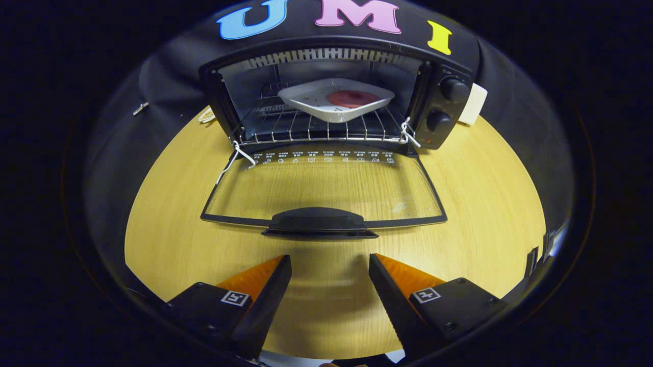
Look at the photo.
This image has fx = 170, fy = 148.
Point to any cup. No cup in view, so I can't say.
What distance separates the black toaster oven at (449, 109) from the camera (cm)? 15.4 centimetres
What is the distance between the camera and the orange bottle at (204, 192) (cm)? I don't see an orange bottle.
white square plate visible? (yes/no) Yes
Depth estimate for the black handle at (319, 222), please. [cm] 14.7 centimetres
